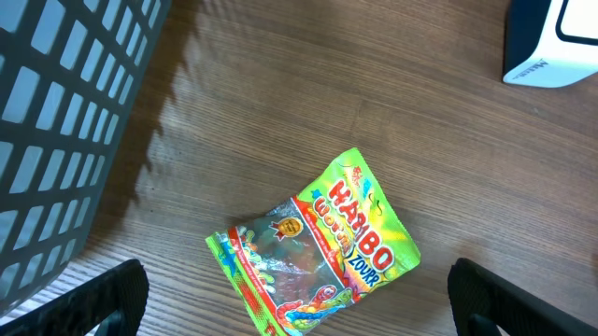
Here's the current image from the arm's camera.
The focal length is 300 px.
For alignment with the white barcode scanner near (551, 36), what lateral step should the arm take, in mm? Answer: right by 250 millimeters
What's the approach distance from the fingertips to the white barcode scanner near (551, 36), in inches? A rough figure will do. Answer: 10 inches
